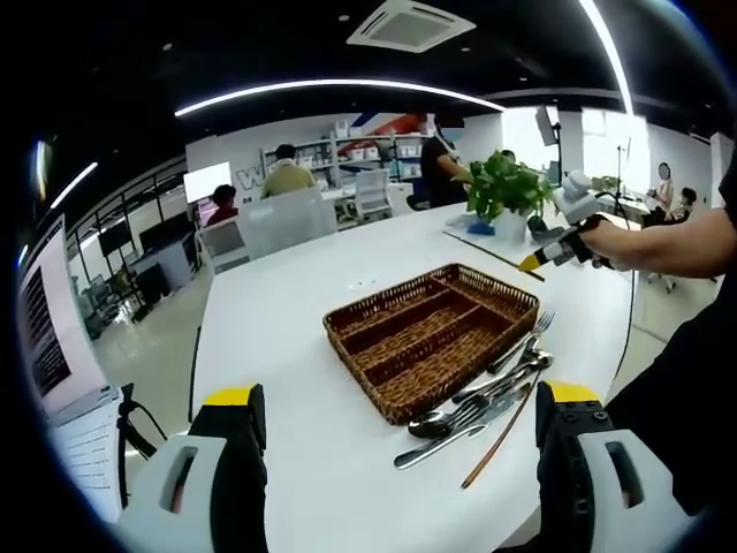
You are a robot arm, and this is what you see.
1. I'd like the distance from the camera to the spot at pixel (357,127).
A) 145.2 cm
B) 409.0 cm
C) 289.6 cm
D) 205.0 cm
B
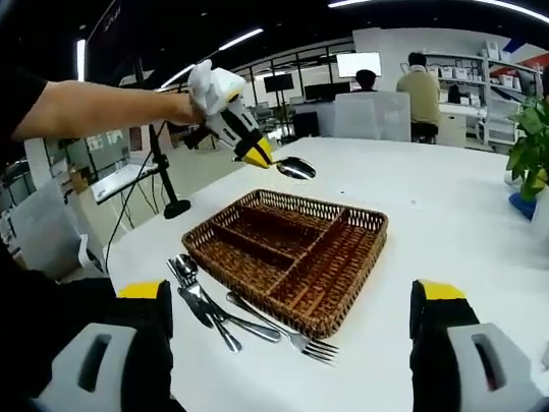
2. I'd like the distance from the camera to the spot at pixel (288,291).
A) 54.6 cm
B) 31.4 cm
B
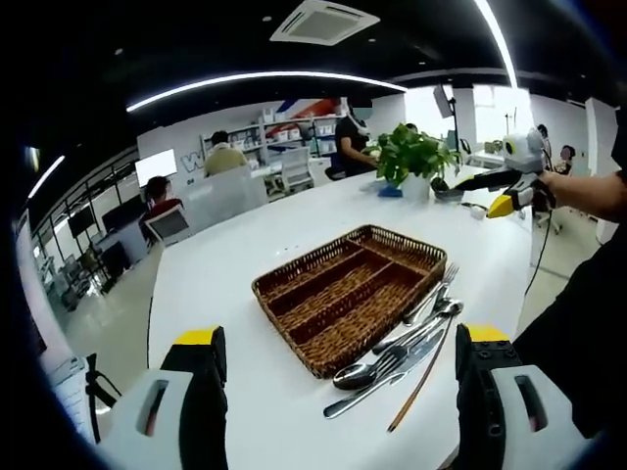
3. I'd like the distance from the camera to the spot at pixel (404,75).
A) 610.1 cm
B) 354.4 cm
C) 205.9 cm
B
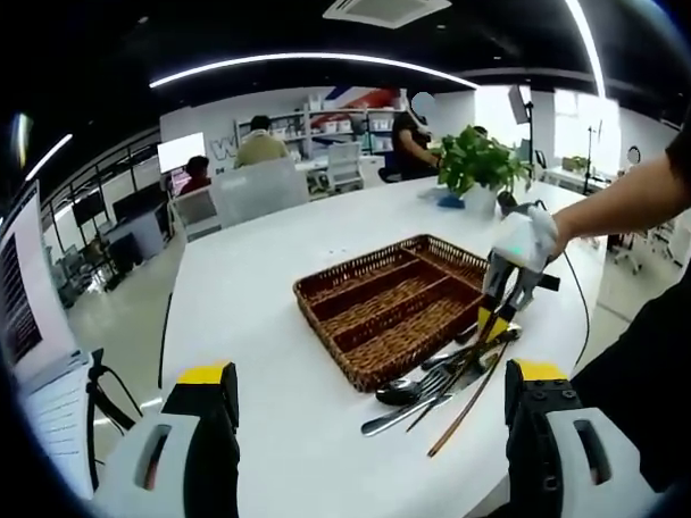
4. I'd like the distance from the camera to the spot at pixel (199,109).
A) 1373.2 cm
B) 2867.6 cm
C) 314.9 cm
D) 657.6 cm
C
